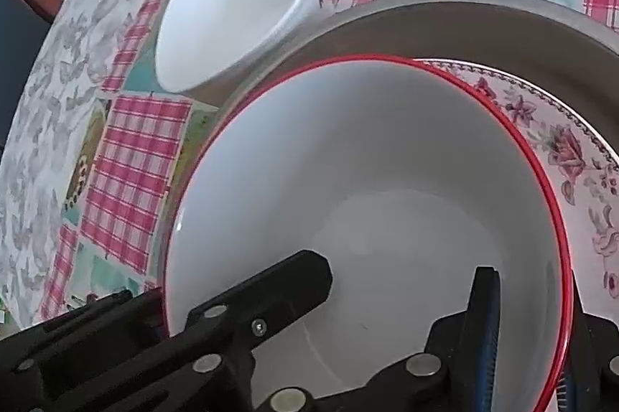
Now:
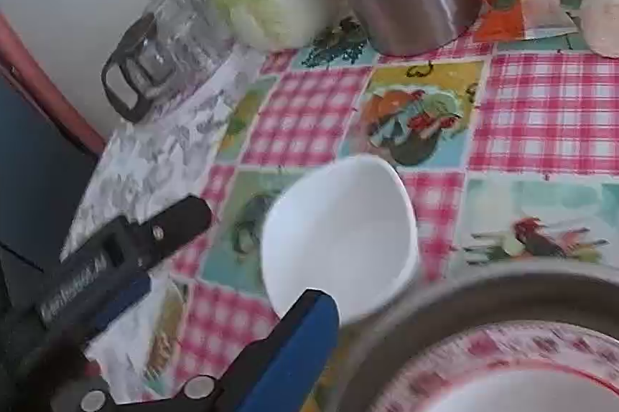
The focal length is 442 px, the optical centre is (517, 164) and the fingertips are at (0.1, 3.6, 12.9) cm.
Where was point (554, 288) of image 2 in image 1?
[468, 26]
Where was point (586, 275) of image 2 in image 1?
[505, 7]
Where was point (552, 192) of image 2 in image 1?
out of view
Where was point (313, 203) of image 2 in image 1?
out of view
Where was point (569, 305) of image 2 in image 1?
[486, 50]
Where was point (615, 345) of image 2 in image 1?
[534, 92]
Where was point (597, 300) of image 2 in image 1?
[521, 46]
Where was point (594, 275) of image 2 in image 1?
[516, 8]
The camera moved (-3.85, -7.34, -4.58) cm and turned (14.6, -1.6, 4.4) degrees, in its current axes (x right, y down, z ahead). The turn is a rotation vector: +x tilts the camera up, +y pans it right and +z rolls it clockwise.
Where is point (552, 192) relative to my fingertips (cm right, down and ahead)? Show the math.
In image 1: out of view, so can't triangulate
Estimated depth: about 31.0 cm
Right of the camera = (x - centre x) * depth / focal length = (552 - 517) * 31.0 / 442 = 2.5 cm
Down from the camera = (y - centre y) * depth / focal length = (192 - 164) * 31.0 / 442 = 2.0 cm
Offset = (right, down, depth) - fingertips = (2.5, 2.0, 31.0) - (0.1, 3.6, 12.9) = (2.4, -1.6, 18.1) cm
Between the fingers? no
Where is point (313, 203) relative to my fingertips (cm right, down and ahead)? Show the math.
In image 1: out of view, so can't triangulate
Estimated depth: about 28.3 cm
Right of the camera: about -14.2 cm
Down from the camera: about 2.7 cm
Offset = (right, down, depth) - fingertips = (-14.2, 2.7, 28.3) - (0.1, 3.6, 12.9) = (-14.3, -0.9, 15.4) cm
Between the fingers? no
